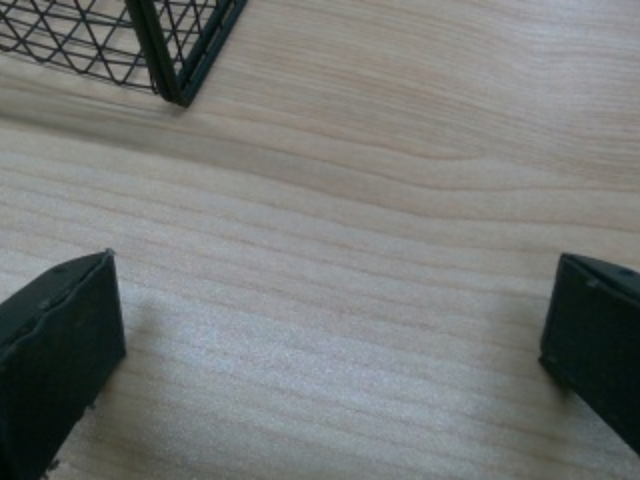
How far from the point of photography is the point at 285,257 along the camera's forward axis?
105 millimetres

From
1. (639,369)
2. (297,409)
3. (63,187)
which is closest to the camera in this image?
(639,369)

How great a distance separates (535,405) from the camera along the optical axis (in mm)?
94

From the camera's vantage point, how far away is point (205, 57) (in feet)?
0.432

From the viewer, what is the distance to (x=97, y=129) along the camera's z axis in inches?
4.71

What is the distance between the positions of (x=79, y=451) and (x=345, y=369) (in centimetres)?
5.7

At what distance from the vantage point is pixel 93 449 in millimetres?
84

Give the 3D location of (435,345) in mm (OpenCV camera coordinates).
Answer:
(25, 23, 98)

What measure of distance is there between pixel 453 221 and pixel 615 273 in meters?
0.041

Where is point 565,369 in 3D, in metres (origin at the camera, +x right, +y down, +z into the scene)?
(0.047, 0.025, 0.086)

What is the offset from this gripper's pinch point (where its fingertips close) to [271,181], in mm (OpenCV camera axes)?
(-15, -24, 2)

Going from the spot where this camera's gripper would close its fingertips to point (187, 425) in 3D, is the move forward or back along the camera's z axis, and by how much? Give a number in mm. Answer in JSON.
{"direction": "back", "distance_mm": 25}

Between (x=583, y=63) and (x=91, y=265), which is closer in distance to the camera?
(x=91, y=265)

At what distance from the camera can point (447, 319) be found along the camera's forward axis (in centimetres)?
10.1

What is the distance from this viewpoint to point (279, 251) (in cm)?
10.6

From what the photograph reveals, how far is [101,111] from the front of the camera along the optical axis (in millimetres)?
123

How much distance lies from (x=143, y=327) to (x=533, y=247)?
9.6 centimetres

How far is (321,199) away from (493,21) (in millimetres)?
92

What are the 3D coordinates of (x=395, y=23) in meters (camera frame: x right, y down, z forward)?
(0.025, -0.072, 0.145)

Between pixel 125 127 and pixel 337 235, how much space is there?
0.068 m

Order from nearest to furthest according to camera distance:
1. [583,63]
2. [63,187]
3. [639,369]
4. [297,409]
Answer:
[639,369] < [297,409] < [63,187] < [583,63]

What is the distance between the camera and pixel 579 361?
80 millimetres

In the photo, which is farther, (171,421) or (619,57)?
(619,57)

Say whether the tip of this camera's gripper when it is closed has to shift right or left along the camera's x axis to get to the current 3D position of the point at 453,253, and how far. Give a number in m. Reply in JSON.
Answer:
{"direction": "right", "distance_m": 0.031}

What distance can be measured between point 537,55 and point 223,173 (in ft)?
0.350

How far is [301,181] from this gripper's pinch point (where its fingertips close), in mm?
25

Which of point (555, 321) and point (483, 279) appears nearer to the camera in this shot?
point (555, 321)
